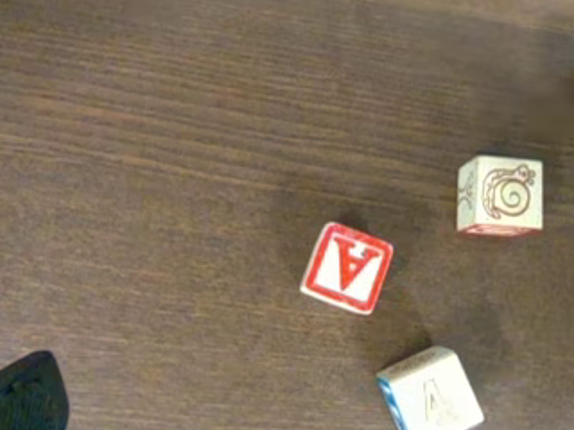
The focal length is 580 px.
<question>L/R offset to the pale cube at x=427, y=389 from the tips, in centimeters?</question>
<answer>Right 3.1 cm.</answer>
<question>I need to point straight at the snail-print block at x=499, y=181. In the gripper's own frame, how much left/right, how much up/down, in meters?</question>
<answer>Right 0.065 m; down 0.044 m.</answer>
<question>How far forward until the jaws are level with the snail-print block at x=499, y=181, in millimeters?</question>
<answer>160 mm.</answer>
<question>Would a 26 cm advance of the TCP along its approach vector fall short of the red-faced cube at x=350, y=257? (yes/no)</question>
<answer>No.</answer>
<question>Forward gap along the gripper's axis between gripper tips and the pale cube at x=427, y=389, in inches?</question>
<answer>4.0 in.</answer>
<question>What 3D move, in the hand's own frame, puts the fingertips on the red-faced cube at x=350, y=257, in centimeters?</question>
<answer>Left 0.1 cm; down 6.6 cm; forward 13.3 cm.</answer>
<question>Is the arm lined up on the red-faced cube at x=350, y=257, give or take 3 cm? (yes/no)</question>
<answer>No.</answer>
